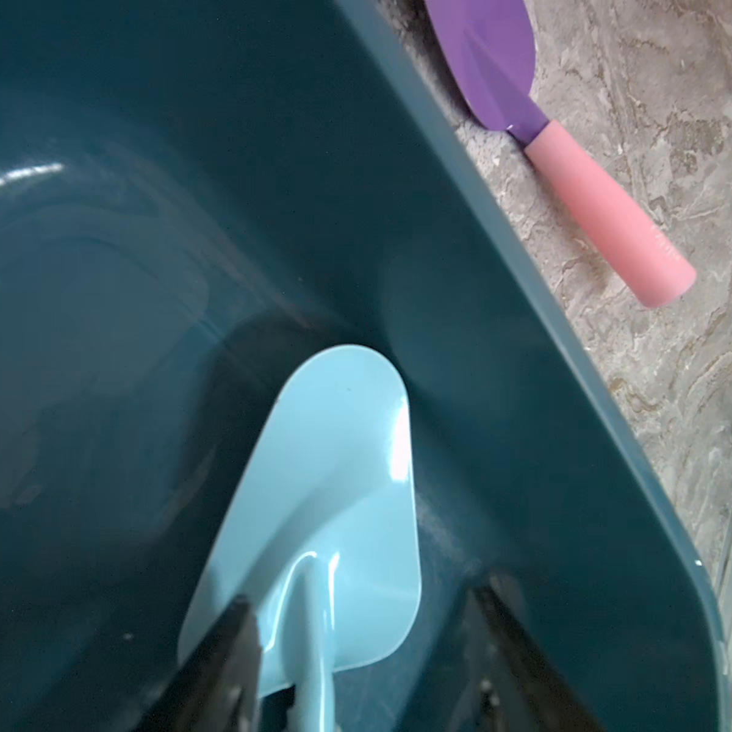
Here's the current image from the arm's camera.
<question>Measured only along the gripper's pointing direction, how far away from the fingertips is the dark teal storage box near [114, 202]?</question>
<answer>4.0 centimetres</answer>
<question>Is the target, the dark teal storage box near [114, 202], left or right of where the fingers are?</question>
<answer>Left</answer>
